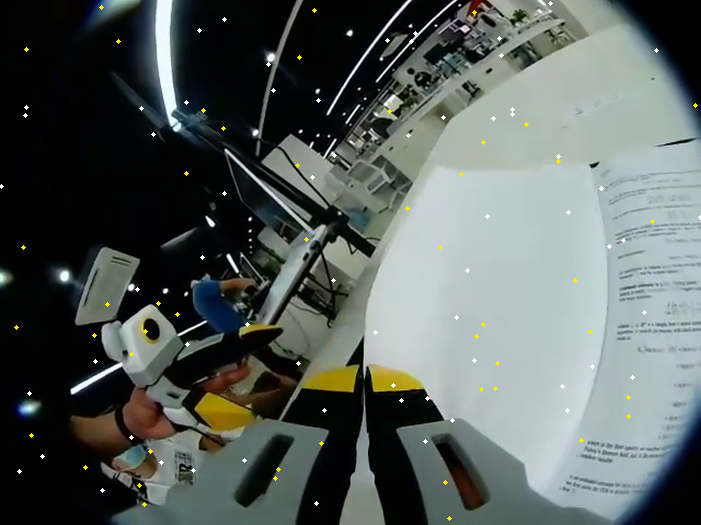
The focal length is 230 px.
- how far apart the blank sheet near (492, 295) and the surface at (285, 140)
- The distance is about 5237 mm.
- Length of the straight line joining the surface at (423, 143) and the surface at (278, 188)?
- The distance is about 2186 mm.
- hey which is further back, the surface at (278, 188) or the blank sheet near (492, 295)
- Probably the surface at (278, 188).
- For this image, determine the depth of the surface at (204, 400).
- It's about 123 mm away.
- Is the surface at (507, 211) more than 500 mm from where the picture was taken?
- no
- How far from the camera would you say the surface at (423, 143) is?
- 2172 mm or so.
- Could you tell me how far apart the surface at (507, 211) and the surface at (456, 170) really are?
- Approximately 247 mm.
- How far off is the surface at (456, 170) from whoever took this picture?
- Roughly 420 mm from the viewpoint.
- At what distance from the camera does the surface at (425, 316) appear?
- Maybe 243 mm.
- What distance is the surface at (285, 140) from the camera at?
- The camera is 4280 mm from the surface at (285, 140).
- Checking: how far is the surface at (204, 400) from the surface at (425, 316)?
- My estimate is 228 mm.
